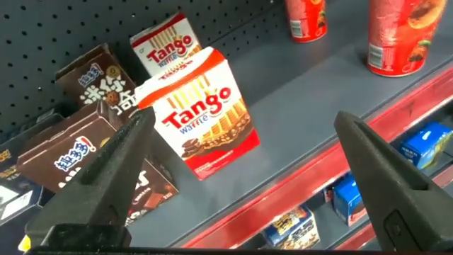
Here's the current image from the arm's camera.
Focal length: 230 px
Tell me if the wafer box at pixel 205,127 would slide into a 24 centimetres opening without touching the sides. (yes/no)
Yes.

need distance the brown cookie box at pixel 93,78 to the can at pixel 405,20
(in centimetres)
Roughly 42.6 centimetres.

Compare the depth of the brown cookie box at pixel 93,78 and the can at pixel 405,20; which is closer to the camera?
The can.

